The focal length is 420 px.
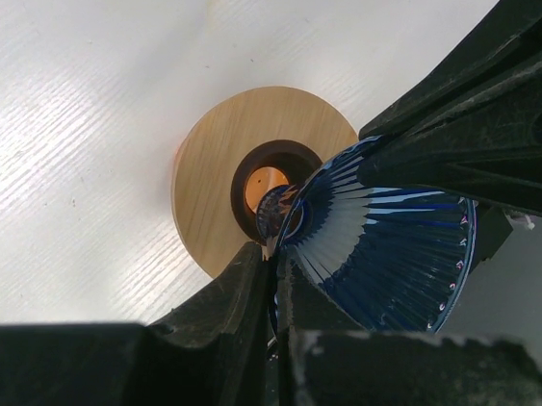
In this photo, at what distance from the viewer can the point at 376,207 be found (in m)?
0.183

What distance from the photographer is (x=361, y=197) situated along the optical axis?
18.4 centimetres

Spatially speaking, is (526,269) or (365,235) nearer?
(365,235)

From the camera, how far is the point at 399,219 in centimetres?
18.1

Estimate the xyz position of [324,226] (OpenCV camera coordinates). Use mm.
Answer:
(25, 11, 195)

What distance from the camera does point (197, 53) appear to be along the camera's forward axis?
0.349 m

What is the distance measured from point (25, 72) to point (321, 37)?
246 mm

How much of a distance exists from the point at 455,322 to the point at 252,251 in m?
0.444

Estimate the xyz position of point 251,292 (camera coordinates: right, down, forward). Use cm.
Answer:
(-0.4, 2.1, 9.7)

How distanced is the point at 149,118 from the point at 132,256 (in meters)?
0.113

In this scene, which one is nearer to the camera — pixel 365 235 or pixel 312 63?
pixel 365 235

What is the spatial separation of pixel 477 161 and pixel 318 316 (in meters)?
0.065

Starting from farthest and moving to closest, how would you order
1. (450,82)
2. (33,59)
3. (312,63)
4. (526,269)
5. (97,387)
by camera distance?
(526,269) → (312,63) → (33,59) → (450,82) → (97,387)

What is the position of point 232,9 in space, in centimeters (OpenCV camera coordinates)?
(-3.2, -16.5, 35.5)

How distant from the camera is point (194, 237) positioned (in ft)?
0.718

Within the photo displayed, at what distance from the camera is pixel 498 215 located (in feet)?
1.631

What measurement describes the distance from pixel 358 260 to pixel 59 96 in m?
0.257

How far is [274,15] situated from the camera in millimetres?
369

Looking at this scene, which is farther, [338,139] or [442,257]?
[338,139]

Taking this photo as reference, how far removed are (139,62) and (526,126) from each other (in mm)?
304

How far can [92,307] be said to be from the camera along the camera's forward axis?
13.41 inches

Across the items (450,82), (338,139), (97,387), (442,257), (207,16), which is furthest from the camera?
(207,16)

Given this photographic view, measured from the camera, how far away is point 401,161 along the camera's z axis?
0.437 feet
